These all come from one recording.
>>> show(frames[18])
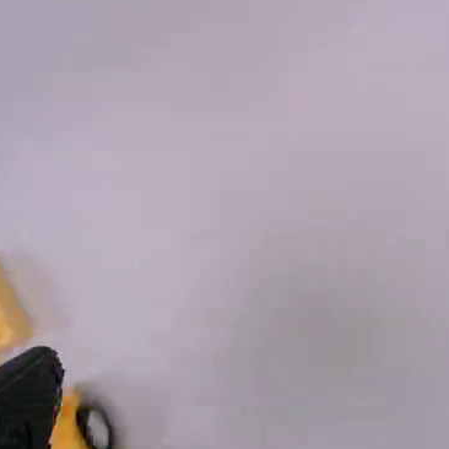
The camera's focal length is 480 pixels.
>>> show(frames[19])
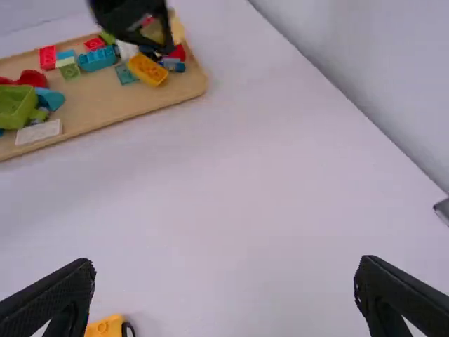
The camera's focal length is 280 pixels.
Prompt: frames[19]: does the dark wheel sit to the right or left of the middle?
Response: Left

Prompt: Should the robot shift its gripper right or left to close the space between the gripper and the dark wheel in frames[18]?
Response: Left

